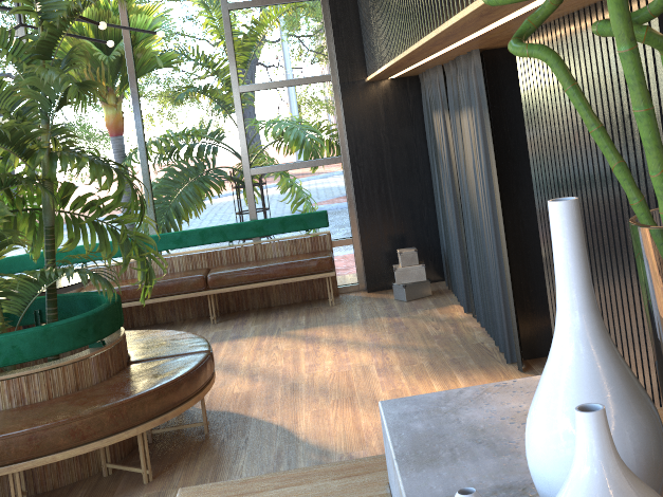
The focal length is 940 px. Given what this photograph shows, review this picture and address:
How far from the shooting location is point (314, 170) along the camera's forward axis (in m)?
9.28

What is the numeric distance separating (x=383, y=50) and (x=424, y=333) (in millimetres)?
2183

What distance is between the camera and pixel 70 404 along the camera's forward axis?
16.2 ft

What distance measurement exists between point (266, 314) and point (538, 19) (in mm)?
7929

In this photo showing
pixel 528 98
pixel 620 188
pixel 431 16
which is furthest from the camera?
pixel 528 98

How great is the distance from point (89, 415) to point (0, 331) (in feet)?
3.90

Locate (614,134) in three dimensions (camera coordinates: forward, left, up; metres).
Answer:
(3.52, -1.09, 0.43)

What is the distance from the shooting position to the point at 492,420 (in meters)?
1.56

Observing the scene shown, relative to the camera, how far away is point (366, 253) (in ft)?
30.1

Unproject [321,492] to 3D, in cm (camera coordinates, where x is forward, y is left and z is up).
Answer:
(178, 1, -44)

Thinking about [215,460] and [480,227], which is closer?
[215,460]

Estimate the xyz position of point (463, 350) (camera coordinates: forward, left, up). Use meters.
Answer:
(6.63, -0.92, -0.70)

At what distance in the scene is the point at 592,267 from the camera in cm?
413

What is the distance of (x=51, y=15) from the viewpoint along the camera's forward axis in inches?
217

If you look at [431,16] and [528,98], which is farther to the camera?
[528,98]

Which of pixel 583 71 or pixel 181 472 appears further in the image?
pixel 181 472

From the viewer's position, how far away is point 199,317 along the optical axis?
924cm

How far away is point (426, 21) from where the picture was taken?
4.52 meters

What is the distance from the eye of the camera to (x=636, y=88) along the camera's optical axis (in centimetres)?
91

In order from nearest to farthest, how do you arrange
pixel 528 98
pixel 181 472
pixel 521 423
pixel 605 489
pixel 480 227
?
pixel 605 489 → pixel 521 423 → pixel 528 98 → pixel 181 472 → pixel 480 227

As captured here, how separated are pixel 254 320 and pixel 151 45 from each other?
2837 mm

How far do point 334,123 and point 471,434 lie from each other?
7.85 metres

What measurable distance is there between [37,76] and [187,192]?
12.4ft
